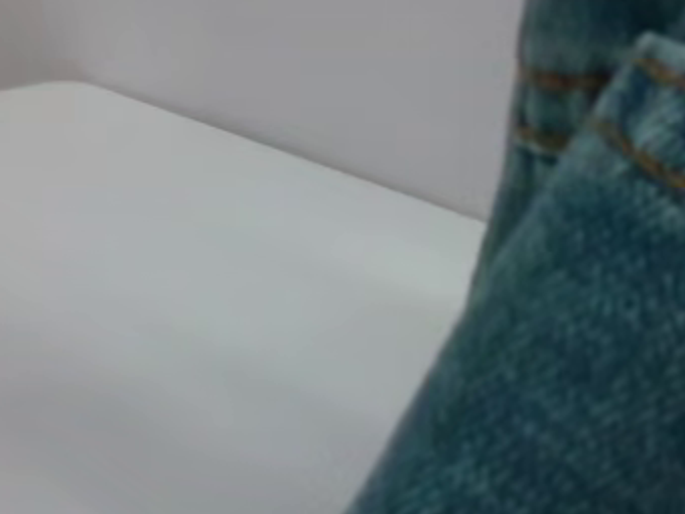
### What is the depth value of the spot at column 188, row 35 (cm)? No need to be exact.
61 cm.

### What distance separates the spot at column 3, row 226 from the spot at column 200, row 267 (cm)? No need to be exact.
9 cm.

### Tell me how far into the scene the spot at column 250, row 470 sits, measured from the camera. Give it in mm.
332 mm.

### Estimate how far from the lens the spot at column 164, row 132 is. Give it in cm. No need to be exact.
62 cm.

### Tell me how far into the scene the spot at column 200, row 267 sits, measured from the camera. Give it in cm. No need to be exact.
46 cm.

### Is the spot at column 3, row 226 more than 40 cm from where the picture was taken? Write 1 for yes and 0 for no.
1

